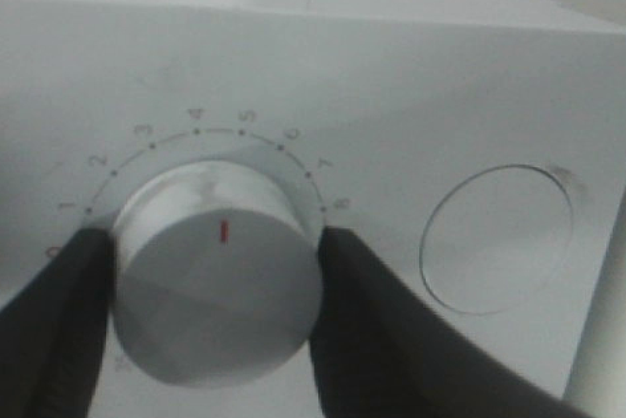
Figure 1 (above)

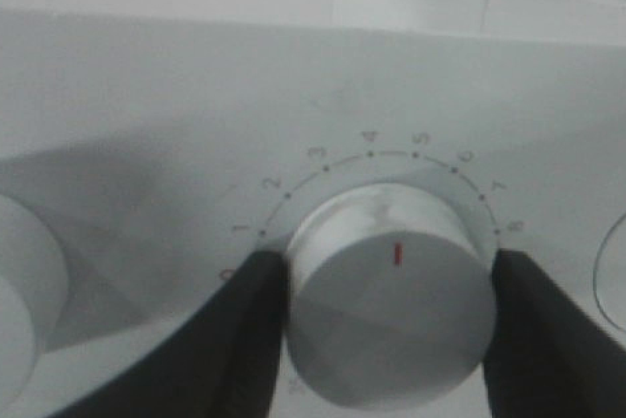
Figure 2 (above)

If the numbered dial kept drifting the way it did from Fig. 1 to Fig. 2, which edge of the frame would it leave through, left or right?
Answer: right
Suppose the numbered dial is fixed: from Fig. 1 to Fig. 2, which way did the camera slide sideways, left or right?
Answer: left
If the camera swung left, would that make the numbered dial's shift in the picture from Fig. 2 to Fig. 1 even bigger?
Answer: no
